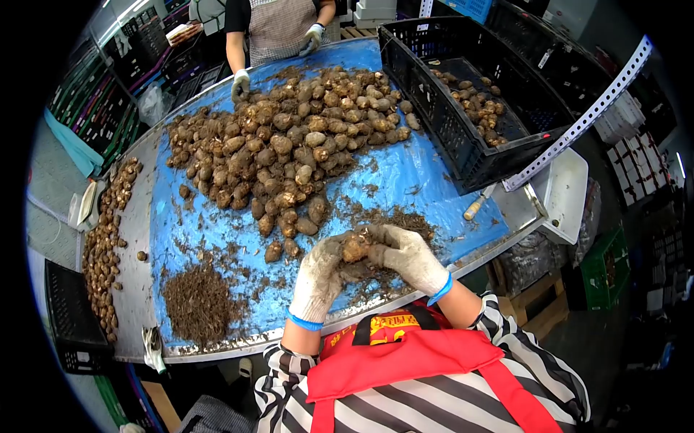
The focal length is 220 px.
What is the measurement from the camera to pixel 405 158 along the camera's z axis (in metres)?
0.610

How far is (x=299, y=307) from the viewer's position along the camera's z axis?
308mm

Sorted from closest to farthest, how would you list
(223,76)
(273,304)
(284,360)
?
(284,360) → (273,304) → (223,76)

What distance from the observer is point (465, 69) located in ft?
2.228

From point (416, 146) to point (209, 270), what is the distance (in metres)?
0.696

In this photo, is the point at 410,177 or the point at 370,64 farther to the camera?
the point at 370,64

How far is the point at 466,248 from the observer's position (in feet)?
1.730

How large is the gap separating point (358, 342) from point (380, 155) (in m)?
0.485

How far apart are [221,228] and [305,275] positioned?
1.308ft

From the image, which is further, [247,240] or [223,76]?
[223,76]

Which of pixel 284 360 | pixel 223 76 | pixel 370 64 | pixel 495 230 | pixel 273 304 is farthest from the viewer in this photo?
pixel 223 76

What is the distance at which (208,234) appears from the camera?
53.8cm

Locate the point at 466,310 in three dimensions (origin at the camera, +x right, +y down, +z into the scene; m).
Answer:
(0.162, 0.141, 0.294)

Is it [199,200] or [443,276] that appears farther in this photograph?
[199,200]

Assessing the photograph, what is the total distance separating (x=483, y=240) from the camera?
53.2 centimetres

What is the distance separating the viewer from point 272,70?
786 millimetres

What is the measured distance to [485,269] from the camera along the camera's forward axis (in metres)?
1.379

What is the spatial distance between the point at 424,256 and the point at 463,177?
1.063 ft

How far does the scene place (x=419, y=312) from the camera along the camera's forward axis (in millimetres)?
393

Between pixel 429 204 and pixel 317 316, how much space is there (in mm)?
400

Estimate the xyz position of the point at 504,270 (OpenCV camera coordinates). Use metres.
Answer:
(0.912, 0.329, 1.174)

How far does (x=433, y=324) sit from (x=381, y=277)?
180 millimetres

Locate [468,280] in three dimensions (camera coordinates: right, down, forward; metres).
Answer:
(0.737, 0.428, 1.365)
